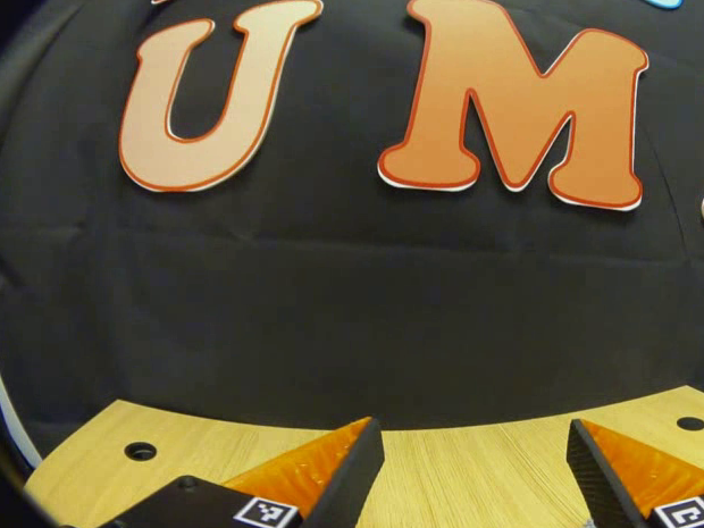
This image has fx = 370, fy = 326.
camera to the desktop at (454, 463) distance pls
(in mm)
425 mm

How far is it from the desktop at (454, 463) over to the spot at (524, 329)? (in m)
0.247 m

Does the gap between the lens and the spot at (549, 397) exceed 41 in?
No

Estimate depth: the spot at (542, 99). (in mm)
394 mm

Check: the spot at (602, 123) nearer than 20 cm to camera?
No

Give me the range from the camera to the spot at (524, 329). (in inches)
18.4 in

